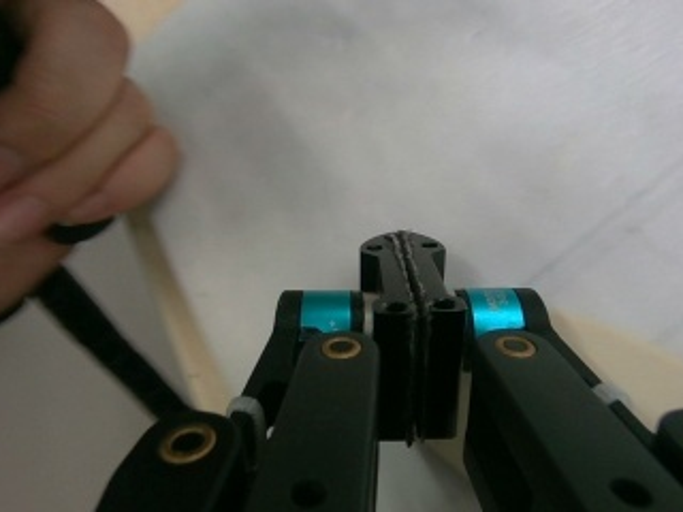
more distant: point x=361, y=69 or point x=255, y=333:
point x=361, y=69
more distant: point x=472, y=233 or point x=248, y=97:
point x=248, y=97
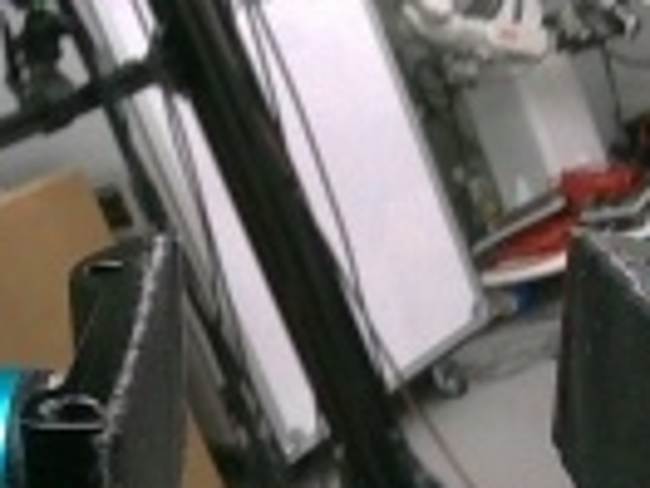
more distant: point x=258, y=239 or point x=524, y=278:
point x=524, y=278
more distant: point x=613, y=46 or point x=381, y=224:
point x=613, y=46
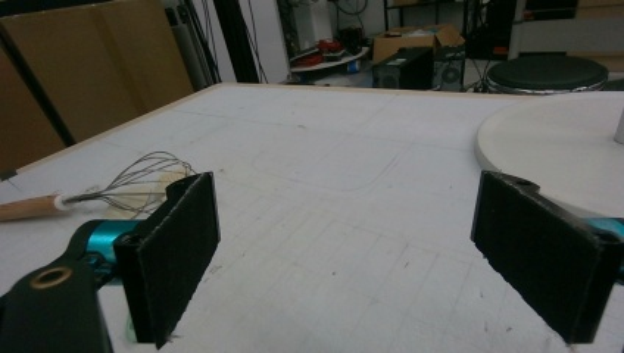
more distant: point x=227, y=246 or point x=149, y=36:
point x=149, y=36
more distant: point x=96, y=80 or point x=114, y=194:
point x=96, y=80
